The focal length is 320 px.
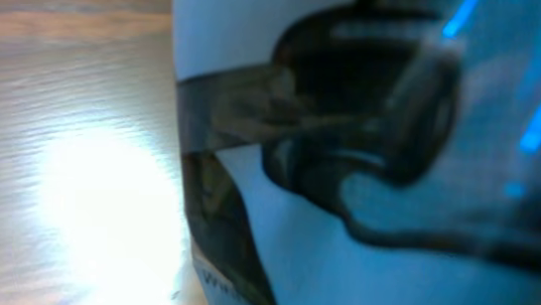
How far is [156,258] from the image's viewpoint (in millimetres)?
264

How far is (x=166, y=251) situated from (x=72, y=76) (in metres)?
0.151

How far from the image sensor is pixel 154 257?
263 millimetres

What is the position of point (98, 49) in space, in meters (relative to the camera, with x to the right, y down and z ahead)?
(-0.104, -0.063, 0.191)

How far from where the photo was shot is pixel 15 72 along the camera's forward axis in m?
0.182

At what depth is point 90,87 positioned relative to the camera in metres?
0.198

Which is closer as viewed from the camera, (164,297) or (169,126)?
(169,126)

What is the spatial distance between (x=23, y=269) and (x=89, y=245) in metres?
0.049

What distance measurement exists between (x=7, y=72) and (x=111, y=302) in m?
0.195

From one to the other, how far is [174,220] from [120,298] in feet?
0.288

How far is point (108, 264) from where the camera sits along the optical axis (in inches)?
9.94

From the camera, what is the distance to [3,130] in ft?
0.631

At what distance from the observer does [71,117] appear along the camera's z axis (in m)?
0.202

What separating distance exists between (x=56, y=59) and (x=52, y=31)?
1.6 cm

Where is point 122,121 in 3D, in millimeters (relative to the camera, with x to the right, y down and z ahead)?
(-99, -21, 212)

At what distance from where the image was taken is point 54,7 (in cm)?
17.6

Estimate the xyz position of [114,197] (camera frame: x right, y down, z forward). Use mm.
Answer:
(-114, 33, 231)

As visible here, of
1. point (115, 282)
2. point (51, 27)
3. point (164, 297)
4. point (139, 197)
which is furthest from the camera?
point (164, 297)

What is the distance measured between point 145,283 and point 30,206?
110 millimetres

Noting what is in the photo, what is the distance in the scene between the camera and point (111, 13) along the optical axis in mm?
186

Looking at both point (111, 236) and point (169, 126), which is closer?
point (169, 126)

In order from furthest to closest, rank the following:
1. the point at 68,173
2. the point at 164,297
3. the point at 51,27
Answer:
1. the point at 164,297
2. the point at 68,173
3. the point at 51,27
